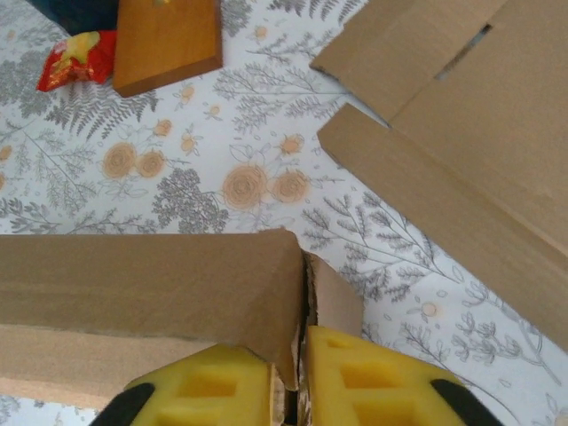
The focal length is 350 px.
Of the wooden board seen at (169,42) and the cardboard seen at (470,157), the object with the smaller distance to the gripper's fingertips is the cardboard.
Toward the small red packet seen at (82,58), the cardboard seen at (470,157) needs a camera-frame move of 350 mm left, 126 mm up and 121 mm forward.
